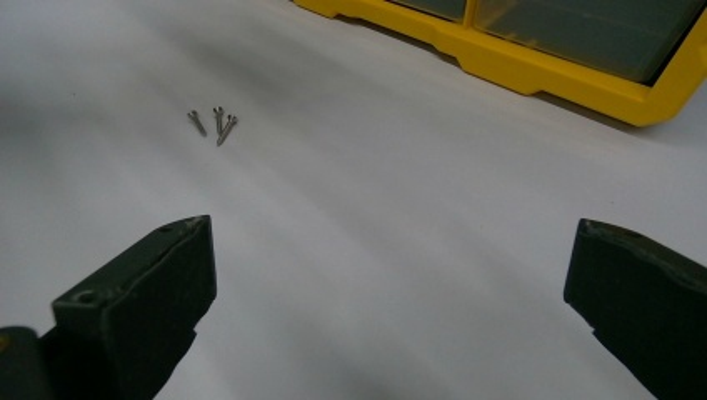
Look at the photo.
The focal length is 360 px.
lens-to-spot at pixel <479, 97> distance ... 24.6 cm.
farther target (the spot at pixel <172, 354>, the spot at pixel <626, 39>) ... The spot at pixel <626, 39>.
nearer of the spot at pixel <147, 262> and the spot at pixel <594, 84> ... The spot at pixel <147, 262>.
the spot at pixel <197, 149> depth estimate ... 23.5 cm.
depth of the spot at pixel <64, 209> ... 21.1 cm.
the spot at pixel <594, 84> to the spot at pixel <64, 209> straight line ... 31.9 cm.
